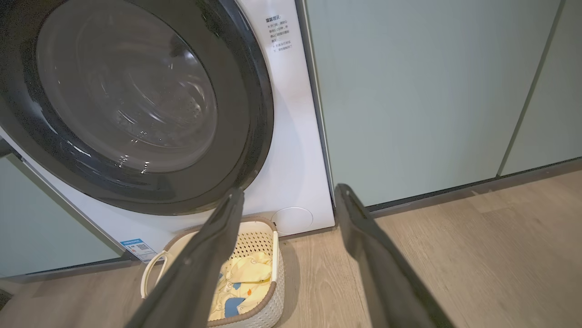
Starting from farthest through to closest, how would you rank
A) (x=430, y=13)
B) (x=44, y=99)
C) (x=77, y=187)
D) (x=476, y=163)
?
(x=476, y=163), (x=77, y=187), (x=44, y=99), (x=430, y=13)

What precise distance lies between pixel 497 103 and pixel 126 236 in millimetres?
926

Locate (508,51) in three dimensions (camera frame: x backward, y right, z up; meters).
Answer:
(-0.366, 0.387, 0.198)

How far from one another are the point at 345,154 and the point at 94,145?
499 mm

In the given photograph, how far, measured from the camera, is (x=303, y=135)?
43.1 centimetres

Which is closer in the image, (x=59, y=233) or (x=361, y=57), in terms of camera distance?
(x=361, y=57)

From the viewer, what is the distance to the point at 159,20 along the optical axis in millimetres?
305

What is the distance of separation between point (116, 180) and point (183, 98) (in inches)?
8.94

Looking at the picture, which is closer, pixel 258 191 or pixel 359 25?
pixel 359 25

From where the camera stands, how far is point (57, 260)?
0.643 m

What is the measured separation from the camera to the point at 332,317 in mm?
465

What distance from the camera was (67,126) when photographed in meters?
0.393

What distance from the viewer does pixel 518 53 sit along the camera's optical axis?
36.9cm

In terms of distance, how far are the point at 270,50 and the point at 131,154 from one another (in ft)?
1.152

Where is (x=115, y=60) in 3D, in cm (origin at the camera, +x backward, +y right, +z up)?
(-35.0, -28.2, 16.9)

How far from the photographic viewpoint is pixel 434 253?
0.523m

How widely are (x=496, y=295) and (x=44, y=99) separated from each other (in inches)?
36.38

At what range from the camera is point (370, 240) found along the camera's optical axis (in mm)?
70

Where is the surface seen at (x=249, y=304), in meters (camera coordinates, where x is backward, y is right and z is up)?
(-0.432, -0.078, -0.277)

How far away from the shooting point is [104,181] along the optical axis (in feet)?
1.428

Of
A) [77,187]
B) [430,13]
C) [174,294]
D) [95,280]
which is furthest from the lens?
[95,280]

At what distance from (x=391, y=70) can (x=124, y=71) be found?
44.7 cm

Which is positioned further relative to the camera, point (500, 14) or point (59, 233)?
point (59, 233)
